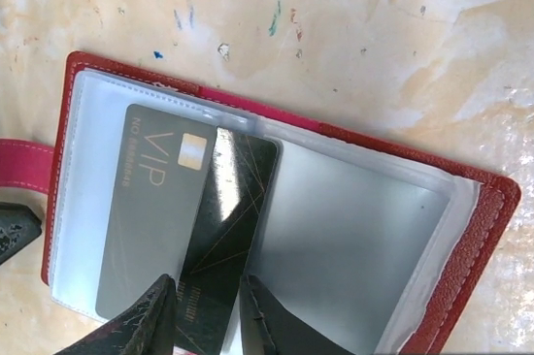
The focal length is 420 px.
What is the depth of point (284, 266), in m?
0.14
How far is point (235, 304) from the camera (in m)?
0.15
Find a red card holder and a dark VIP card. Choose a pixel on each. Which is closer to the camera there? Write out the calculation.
Red card holder: pixel (10, 162), depth ≈ 17.3 cm
Dark VIP card: pixel (245, 157), depth ≈ 13.8 cm
Compare the depths: 13.8 < 17.3
Answer: dark VIP card
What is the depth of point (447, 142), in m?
0.12
